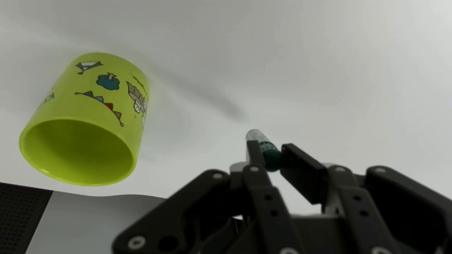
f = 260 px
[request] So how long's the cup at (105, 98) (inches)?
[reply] 4.9 inches
